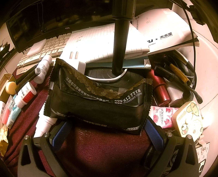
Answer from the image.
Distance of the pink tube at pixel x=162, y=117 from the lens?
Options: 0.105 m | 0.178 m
0.105 m

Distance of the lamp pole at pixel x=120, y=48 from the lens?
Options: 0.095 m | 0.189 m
0.095 m

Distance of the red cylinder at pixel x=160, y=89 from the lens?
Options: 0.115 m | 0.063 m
0.115 m

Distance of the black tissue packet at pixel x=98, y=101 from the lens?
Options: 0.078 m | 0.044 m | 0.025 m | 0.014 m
0.078 m

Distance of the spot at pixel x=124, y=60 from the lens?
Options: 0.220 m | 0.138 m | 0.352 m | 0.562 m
0.138 m

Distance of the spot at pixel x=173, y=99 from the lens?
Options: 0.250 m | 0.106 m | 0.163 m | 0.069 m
0.106 m

